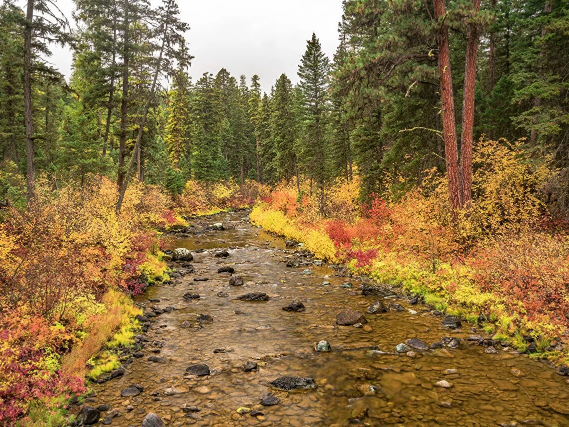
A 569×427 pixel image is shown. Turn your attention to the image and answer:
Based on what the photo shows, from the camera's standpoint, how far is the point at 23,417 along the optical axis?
16.0 ft

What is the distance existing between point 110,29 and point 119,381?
81.1 ft

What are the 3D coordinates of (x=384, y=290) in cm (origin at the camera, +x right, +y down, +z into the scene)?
(375, 292, 1249)

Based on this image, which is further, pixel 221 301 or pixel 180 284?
pixel 180 284

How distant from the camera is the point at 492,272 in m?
9.72

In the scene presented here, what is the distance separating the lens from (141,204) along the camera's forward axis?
24.4 metres

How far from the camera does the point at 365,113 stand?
14.9m

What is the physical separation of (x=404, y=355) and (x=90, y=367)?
7142 millimetres

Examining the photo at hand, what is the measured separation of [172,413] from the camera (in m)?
5.77

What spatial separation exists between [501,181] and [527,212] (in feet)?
4.83

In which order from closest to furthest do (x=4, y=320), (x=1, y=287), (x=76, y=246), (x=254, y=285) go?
(x=4, y=320), (x=1, y=287), (x=76, y=246), (x=254, y=285)

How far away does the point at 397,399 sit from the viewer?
20.1ft

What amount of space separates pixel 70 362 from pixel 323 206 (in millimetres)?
19151

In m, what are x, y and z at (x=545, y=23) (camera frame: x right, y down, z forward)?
(11.38, -8.28, 14.72)

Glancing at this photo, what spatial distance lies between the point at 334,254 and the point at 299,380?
11.2 metres

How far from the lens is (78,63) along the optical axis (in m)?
32.7

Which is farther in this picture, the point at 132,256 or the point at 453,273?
the point at 132,256

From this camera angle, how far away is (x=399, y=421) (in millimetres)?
5517

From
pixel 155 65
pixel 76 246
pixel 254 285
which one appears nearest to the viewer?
pixel 76 246

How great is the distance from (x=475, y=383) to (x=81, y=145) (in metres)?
27.4

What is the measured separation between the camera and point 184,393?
6.40 metres

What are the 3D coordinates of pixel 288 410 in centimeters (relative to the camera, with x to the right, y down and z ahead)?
(6, 355, 587)

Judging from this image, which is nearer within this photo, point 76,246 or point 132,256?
point 76,246
